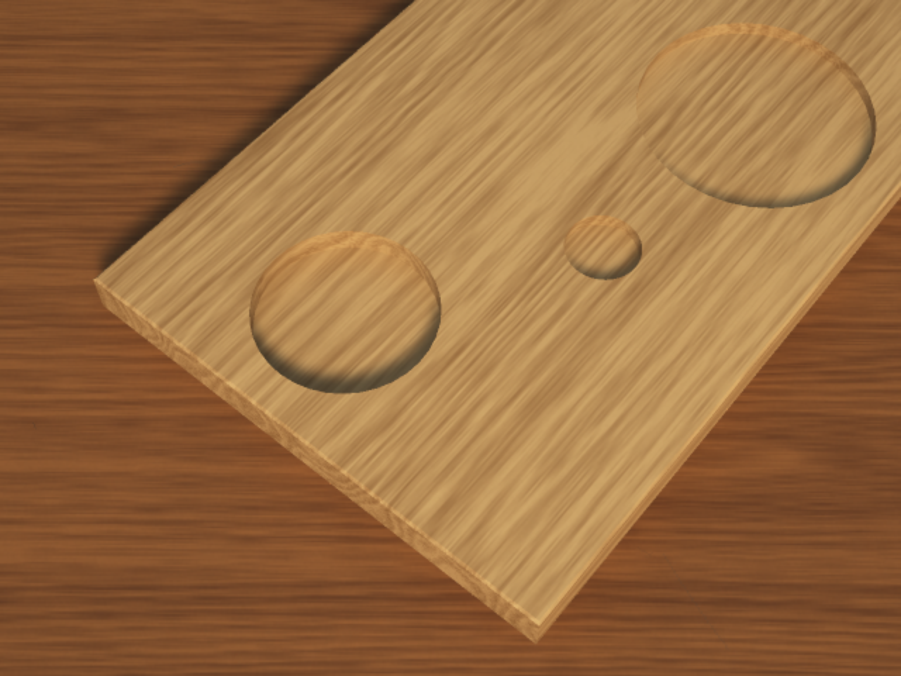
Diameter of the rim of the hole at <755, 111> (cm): 4.7 centimeters
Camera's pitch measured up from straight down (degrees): 31 degrees
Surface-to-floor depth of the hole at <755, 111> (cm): 0.3 centimeters
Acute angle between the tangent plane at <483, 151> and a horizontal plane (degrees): 0 degrees
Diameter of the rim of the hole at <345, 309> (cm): 3.4 centimeters
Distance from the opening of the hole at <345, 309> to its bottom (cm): 0.5 centimeters
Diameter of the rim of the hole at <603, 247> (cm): 1.4 centimeters
